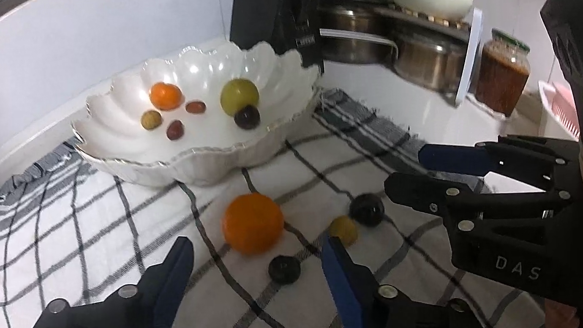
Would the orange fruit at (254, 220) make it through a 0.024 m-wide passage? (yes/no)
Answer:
no
